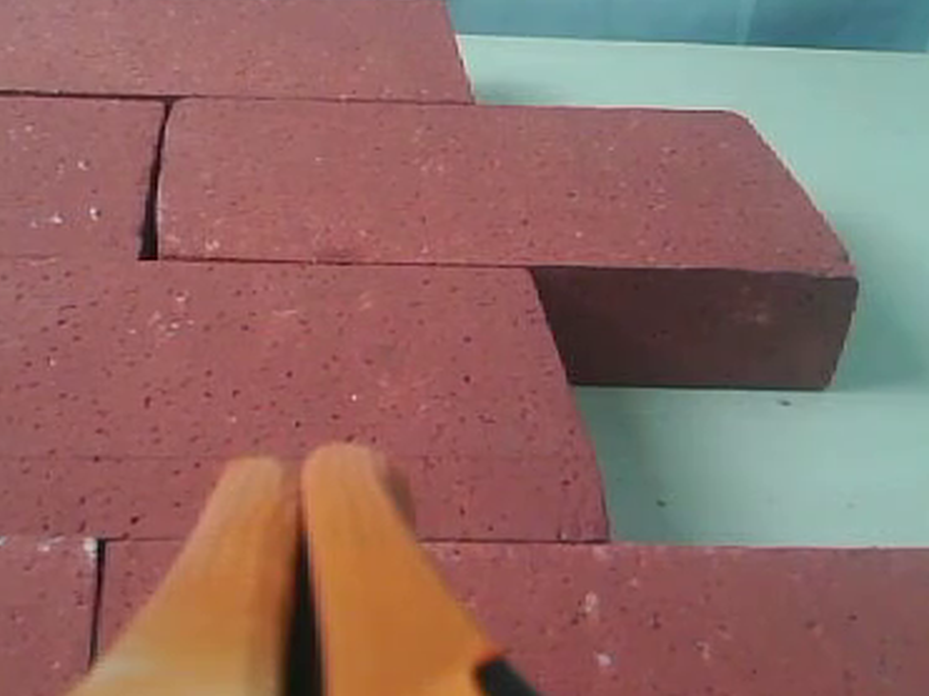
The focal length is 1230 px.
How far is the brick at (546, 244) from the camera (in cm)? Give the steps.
True size ≈ 23.1 cm
Opposite edges: (160, 237), (844, 251)
Size in pixels = sqrt((844 - 160)^2 + (251 - 237)^2) = 684 px
Depth = focal length * true size / size in pixels = 1230 * 23.1 / 684 = 41.5 cm
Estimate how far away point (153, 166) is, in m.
0.452
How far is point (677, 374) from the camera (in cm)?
43.0
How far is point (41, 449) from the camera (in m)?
0.321
